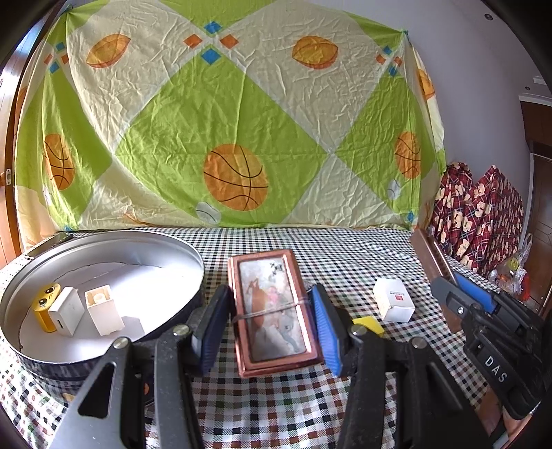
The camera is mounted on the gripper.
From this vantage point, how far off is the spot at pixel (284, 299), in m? approx. 0.109 m
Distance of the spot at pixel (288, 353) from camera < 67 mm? no
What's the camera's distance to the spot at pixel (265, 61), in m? approx. 0.378 m
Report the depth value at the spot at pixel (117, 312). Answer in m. approx. 0.157 m
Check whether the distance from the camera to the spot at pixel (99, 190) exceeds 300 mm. yes
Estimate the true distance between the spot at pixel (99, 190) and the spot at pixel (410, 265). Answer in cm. approx. 76.2 cm
